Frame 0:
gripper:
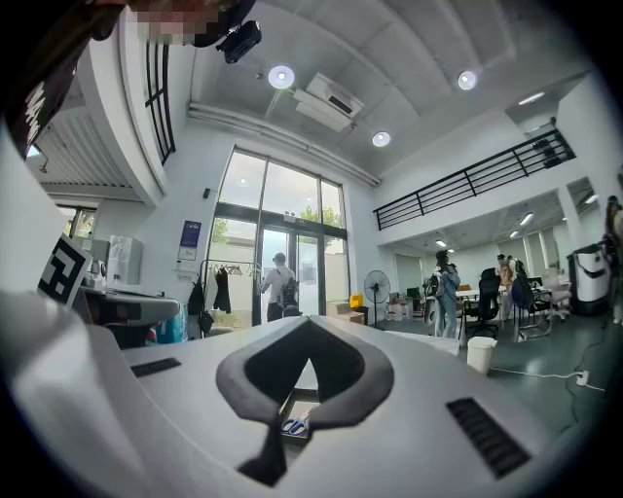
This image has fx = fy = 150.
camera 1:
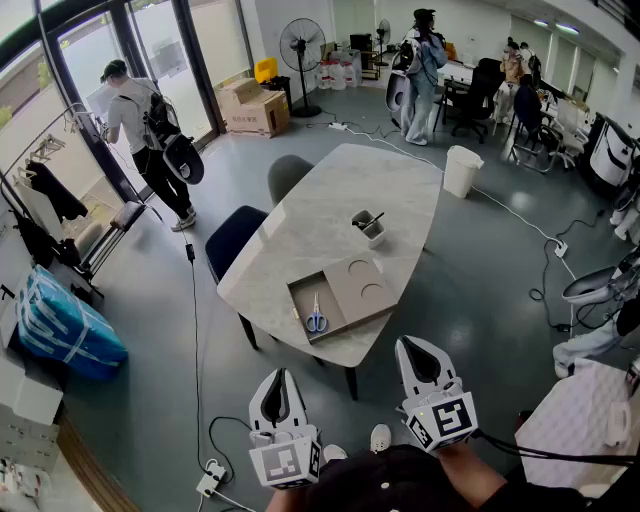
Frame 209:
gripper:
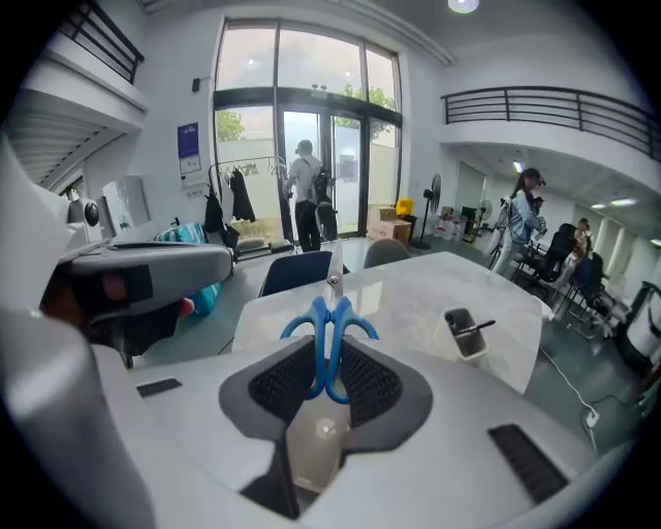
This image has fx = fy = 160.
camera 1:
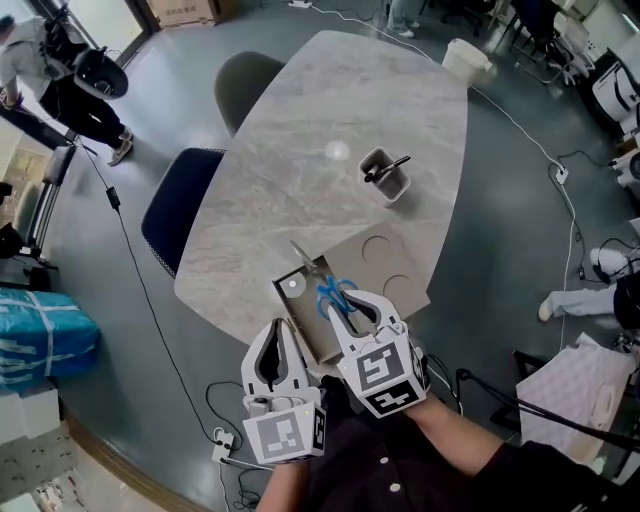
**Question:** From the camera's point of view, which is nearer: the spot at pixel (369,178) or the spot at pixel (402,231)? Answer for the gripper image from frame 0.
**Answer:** The spot at pixel (402,231), it seems.

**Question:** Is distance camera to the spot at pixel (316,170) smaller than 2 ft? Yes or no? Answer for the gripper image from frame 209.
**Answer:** No

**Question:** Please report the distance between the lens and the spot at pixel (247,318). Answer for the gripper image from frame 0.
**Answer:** I'd estimate 8.2 ft.

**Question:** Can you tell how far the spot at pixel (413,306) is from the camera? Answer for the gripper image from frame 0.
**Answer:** Somewhere near 14.3 ft.

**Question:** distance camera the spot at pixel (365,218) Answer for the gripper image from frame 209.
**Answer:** 10.1 ft or so.

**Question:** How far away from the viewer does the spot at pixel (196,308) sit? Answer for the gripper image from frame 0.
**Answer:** Depth: 5.7 ft.

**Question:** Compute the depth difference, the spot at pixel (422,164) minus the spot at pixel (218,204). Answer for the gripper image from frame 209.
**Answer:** Roughly 3.2 ft farther from the camera.

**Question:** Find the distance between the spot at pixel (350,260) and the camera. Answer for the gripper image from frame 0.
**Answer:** 12.8 ft or so.

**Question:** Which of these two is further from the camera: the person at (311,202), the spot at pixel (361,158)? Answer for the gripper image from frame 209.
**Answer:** The spot at pixel (361,158) sits farther back.

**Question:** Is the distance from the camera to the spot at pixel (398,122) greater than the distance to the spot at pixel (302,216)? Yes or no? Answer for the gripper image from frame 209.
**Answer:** Yes

